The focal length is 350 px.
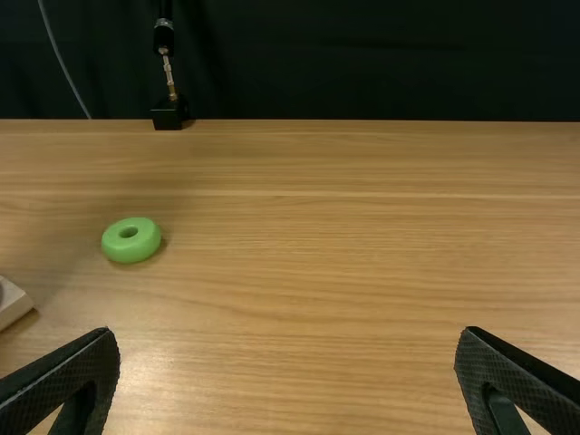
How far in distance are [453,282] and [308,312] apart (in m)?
0.130

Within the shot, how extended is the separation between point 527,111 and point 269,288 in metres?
0.627

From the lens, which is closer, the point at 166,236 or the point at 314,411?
the point at 314,411

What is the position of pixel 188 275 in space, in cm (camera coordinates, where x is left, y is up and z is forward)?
(8.6, -5.0, 31.6)

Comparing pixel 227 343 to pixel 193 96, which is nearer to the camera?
pixel 227 343

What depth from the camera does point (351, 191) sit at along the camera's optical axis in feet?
1.374

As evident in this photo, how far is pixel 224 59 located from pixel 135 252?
1.550 ft

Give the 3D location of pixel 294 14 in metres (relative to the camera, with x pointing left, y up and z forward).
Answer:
(-0.017, 0.353, 0.600)

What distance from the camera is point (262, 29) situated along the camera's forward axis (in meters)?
0.620

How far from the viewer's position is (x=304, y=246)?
342 mm

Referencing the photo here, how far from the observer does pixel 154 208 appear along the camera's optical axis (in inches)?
15.74

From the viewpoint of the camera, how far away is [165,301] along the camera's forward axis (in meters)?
0.292

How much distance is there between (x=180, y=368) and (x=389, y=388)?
0.142m

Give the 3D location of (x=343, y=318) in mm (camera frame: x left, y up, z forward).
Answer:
(-47, -78, 275)

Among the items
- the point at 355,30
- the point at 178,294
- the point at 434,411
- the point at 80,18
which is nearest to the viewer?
the point at 434,411

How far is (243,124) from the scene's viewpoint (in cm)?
58.9

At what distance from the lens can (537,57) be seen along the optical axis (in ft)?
1.935

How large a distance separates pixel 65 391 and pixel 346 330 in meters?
0.219

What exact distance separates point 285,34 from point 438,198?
413 millimetres

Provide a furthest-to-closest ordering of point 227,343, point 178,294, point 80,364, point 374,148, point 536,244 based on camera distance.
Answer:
1. point 374,148
2. point 536,244
3. point 178,294
4. point 227,343
5. point 80,364

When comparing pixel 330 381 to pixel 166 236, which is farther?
pixel 166 236

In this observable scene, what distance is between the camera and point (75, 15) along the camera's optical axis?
64.4 cm

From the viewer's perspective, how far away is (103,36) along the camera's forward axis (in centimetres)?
65.8
